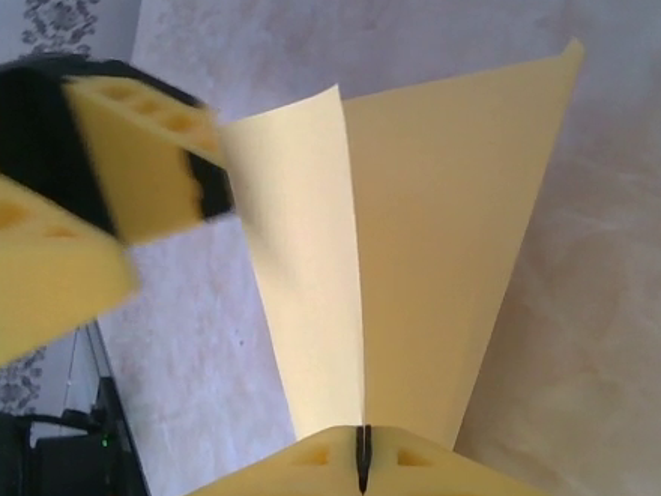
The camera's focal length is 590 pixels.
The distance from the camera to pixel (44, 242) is 0.127m.
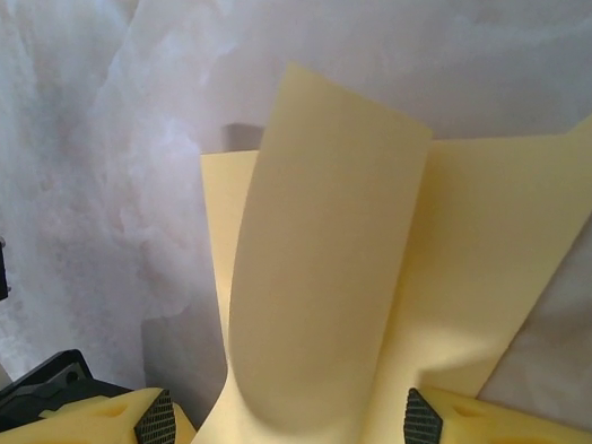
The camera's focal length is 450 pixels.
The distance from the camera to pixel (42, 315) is 0.270m.
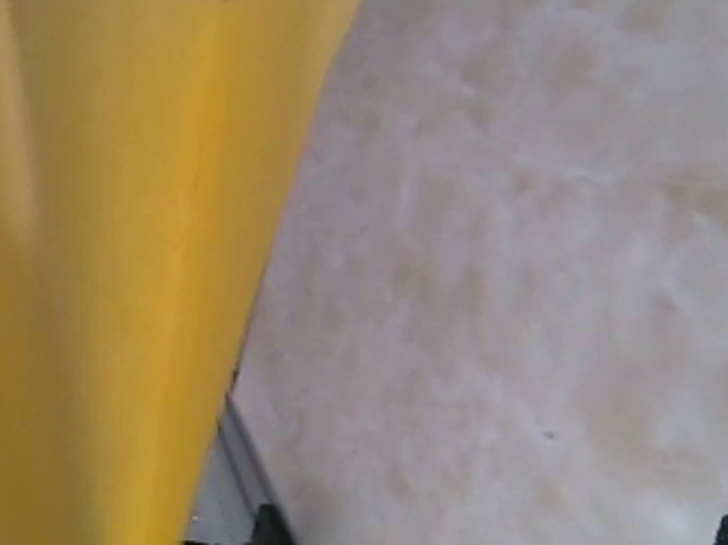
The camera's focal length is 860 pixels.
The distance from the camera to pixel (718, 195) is 0.275m.
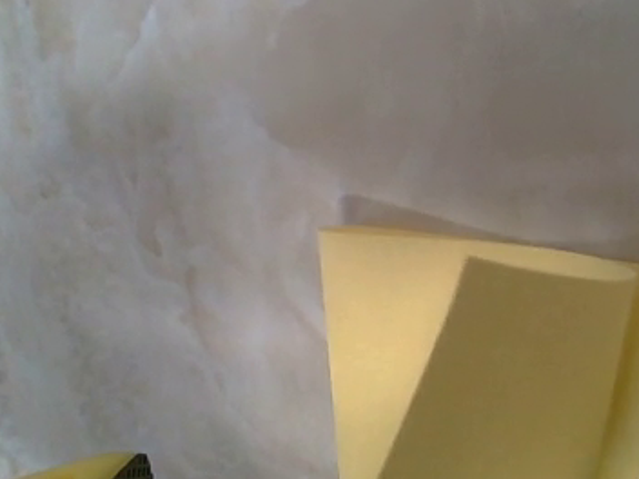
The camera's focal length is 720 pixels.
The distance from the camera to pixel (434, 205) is 0.115m.
